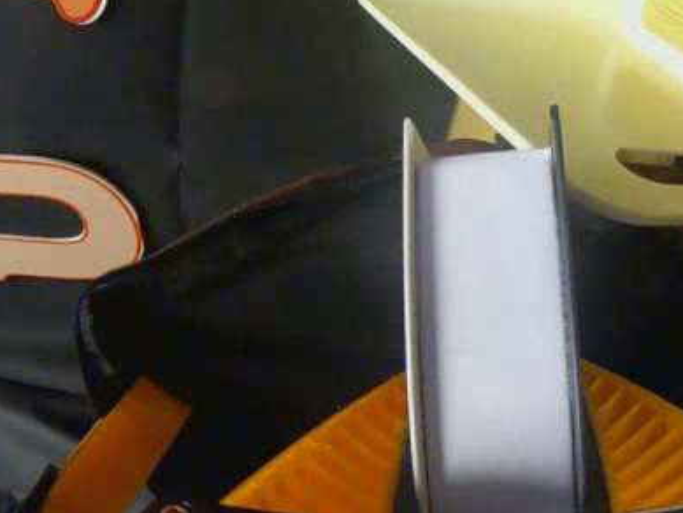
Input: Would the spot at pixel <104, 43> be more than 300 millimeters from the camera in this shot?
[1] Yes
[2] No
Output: 1
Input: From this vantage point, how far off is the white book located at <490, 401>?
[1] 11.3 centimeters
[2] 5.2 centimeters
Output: 1
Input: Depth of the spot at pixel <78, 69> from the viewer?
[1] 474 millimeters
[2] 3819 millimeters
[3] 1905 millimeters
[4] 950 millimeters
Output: 1
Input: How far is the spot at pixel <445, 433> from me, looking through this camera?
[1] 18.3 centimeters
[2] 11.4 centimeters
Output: 2
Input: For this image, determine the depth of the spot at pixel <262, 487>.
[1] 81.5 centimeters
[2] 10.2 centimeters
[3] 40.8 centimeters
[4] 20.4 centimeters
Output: 2
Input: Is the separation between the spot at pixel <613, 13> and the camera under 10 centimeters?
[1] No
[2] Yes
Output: 1
